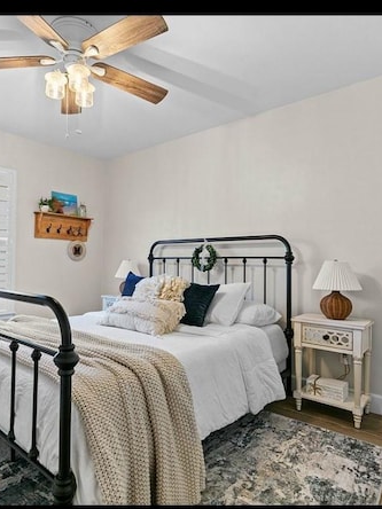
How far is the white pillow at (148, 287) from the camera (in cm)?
306.3
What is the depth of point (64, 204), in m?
4.46
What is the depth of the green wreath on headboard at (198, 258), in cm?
366.6
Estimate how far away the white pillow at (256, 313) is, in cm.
296.1
